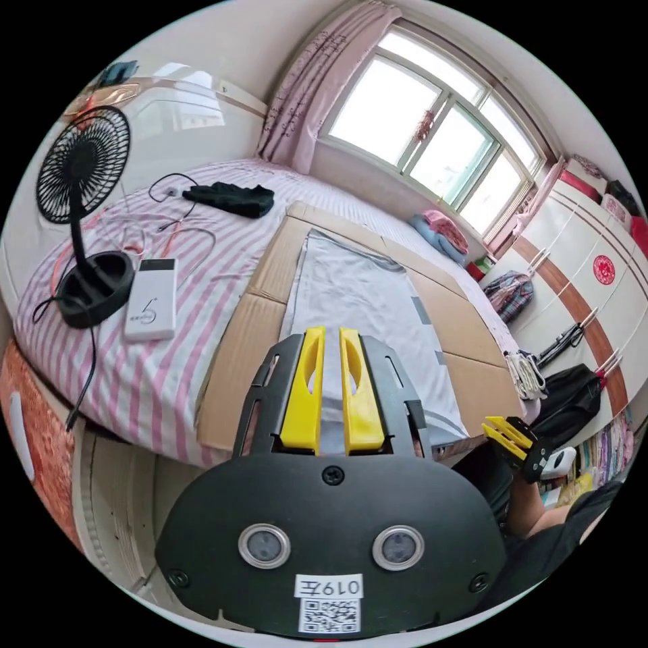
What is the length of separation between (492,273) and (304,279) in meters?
2.91

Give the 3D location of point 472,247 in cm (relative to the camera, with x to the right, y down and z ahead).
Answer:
(210.2, -116.5, 211.8)

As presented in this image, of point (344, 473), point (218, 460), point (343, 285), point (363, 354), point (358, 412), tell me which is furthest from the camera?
point (343, 285)

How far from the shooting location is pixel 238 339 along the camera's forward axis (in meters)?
0.28

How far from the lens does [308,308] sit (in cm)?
37.2

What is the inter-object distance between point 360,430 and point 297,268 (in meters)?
0.44

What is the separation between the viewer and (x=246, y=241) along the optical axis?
0.47 metres

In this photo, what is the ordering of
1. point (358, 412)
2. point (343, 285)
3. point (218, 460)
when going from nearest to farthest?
point (358, 412) < point (218, 460) < point (343, 285)

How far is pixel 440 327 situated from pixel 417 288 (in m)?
0.21

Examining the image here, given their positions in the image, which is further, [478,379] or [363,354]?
[478,379]

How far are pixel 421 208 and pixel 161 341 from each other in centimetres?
253.5

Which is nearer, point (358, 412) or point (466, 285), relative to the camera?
point (358, 412)

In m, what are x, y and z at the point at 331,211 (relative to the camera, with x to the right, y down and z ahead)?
(0.031, -0.669, 0.974)

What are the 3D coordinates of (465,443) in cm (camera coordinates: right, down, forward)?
(34.5, 28.6, 34.4)

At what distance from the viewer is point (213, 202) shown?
0.50m

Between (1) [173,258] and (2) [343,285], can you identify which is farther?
(2) [343,285]

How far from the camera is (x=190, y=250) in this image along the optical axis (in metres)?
0.36

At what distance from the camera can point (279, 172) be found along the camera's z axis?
1153 mm

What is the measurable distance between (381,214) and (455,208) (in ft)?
4.67

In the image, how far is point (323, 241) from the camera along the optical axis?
59.7cm

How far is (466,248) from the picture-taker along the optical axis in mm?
1708

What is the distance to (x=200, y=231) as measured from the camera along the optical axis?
41.1 cm

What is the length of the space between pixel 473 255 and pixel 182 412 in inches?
131.00
